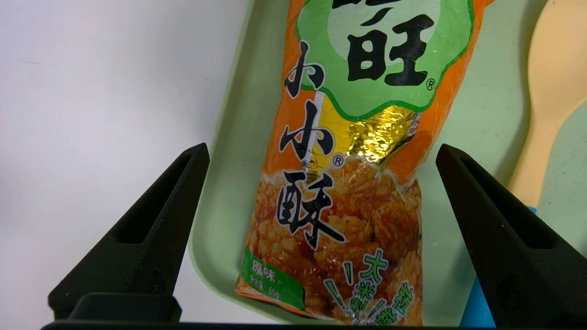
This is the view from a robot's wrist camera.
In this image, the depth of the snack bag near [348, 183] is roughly 110 mm.
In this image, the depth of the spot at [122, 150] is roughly 194 mm.
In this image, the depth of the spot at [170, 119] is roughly 183 mm.
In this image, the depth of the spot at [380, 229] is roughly 115 mm.
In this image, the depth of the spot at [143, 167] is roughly 192 mm.
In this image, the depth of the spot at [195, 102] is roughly 179 mm.
